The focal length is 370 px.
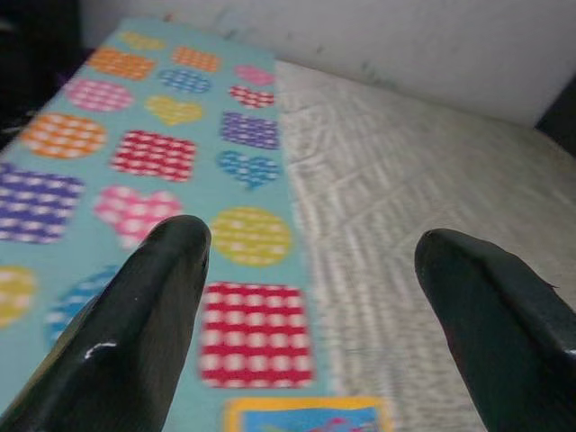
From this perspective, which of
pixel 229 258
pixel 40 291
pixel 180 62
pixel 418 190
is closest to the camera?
pixel 40 291

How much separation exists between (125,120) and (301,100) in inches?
20.95

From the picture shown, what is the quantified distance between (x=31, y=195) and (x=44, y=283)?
16.6 cm

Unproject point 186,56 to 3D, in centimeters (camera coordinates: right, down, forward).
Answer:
(-29.8, -46.1, 105.5)

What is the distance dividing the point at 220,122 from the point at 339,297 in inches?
19.77

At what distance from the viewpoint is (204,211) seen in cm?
60.2

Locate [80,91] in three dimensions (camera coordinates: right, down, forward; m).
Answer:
(-0.434, -0.257, 0.755)

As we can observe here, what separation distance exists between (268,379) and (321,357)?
0.08 meters

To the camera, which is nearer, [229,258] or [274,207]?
[229,258]

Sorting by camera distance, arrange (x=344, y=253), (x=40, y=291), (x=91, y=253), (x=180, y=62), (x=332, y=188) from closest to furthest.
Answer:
(x=40, y=291) < (x=91, y=253) < (x=344, y=253) < (x=332, y=188) < (x=180, y=62)

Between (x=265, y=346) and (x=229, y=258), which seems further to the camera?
(x=229, y=258)

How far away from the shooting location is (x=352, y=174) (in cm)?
83.4

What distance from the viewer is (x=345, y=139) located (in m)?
0.96

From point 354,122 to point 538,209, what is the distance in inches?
21.92

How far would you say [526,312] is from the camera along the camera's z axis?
0.207 ft

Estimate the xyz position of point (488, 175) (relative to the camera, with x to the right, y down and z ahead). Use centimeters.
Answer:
(58.2, -11.8, 106.5)

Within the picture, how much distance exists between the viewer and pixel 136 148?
2.223 ft

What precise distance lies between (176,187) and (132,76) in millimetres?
412

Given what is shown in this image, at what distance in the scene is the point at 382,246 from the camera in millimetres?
664

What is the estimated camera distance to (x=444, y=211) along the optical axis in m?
0.82

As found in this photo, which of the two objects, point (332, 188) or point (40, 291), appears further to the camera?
point (332, 188)

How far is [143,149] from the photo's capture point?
0.68m

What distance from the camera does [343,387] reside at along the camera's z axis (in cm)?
43.5
